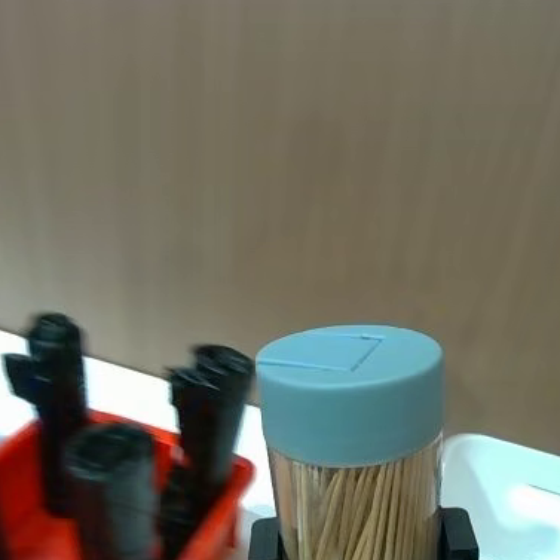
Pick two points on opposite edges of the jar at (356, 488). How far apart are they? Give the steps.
Actual span ≈ 3.9 cm
Endpoints: (274, 488), (438, 488)
Apparent span = 438 - 274 = 164 px
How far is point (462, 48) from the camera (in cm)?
41.9
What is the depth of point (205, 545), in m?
0.36
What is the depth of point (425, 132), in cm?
45.2
